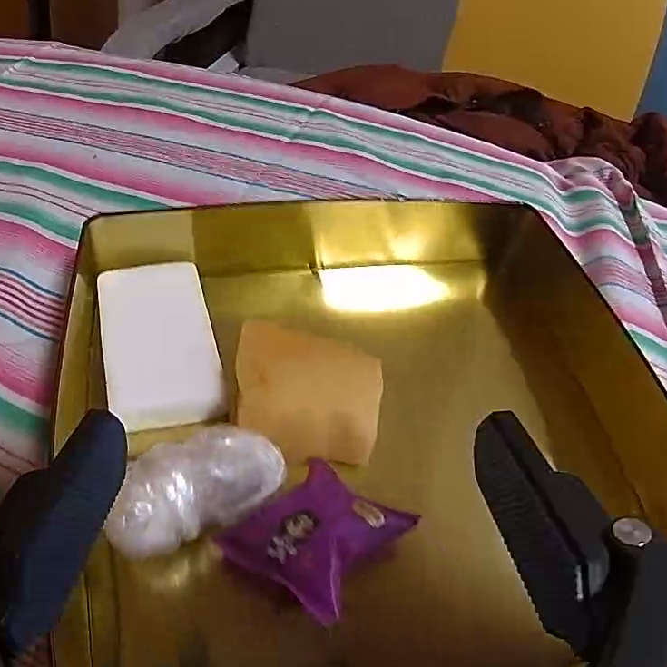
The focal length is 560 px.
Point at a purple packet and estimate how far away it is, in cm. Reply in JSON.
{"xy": [317, 537], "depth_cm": 18.7}
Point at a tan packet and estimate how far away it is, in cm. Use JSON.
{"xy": [308, 392], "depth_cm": 23.8}
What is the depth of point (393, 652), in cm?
18.4
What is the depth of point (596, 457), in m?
0.260
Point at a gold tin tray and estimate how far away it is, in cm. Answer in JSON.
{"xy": [630, 356], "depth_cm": 25.4}
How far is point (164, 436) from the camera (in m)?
0.245
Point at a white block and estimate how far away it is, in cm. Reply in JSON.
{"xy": [158, 347], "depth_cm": 26.6}
